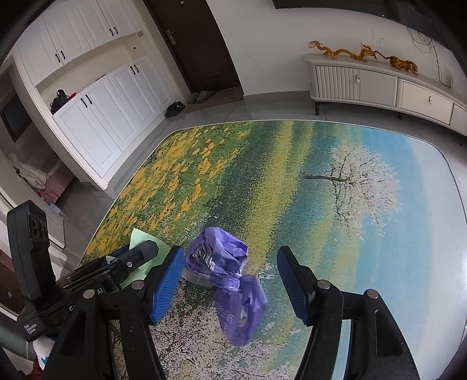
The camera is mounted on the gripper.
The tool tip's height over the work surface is 34 mm.
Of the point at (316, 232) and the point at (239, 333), the point at (316, 232) is lower.
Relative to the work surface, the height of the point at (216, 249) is 47 mm.
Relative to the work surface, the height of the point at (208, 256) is 43 mm.
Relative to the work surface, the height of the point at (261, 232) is 0 mm.
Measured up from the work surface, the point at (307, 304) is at 67 mm.
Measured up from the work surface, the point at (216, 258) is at 43 mm.
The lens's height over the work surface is 152 mm.
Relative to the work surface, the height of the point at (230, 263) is 39 mm.
